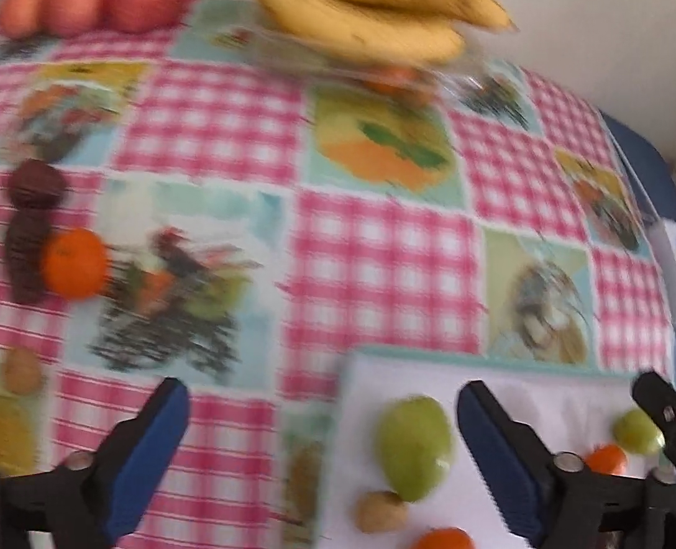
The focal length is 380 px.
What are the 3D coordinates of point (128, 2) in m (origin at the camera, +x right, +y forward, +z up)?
(-0.175, 0.227, 0.234)

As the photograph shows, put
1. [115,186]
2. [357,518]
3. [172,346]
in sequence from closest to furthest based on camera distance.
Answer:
1. [357,518]
2. [172,346]
3. [115,186]

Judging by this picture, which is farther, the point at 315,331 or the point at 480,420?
the point at 315,331

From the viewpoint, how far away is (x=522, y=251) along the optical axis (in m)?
0.255

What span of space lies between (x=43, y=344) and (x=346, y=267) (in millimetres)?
183

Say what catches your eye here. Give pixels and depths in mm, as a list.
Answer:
- larger green fruit (414, 447): 159 mm
- tray (468, 365): 198 mm
- checked tablecloth (375, 274): 225 mm
- small brown fruit (380, 510): 156 mm

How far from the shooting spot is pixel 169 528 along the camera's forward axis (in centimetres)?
14.7

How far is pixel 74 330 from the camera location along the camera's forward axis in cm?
17.2

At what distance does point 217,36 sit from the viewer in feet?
0.923

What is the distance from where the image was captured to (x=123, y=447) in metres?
0.068

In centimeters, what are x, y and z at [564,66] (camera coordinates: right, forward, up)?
(28.8, 36.5, 26.0)

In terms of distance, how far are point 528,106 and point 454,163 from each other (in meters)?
0.171

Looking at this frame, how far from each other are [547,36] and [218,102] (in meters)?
0.380

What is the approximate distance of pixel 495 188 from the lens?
0.886 ft

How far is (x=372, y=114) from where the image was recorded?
10.78 inches

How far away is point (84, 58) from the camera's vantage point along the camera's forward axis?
239 mm

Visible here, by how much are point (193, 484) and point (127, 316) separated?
0.096 m

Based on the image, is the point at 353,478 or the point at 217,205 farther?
the point at 217,205
